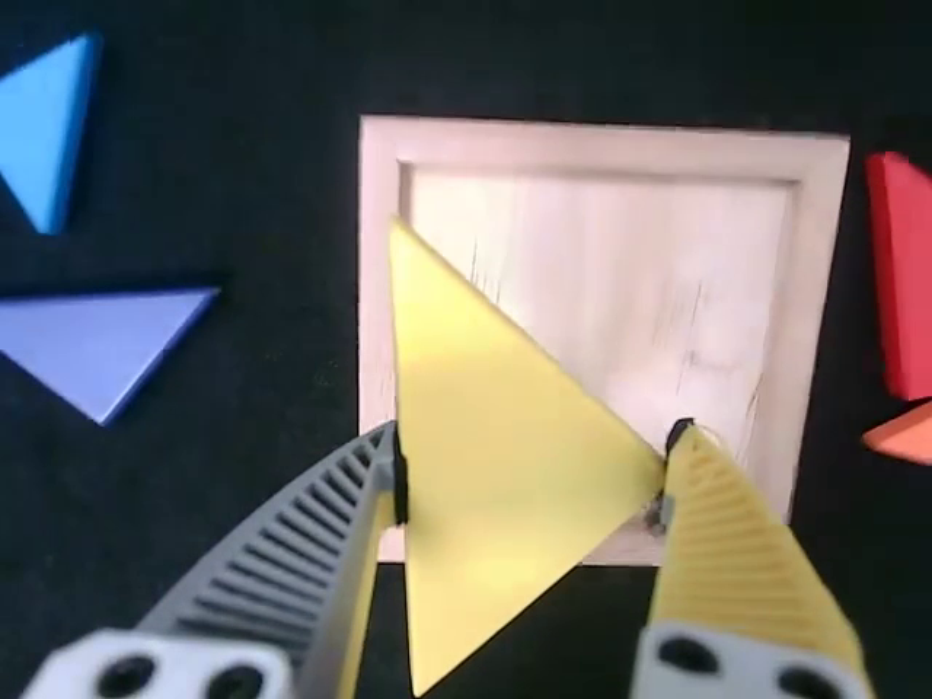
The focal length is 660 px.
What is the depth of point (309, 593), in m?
0.085
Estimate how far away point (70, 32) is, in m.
0.153
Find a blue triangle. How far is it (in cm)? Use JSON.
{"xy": [92, 348], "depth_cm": 16.2}
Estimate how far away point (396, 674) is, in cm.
20.1
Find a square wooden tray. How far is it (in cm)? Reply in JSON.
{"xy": [661, 255], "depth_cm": 16.9}
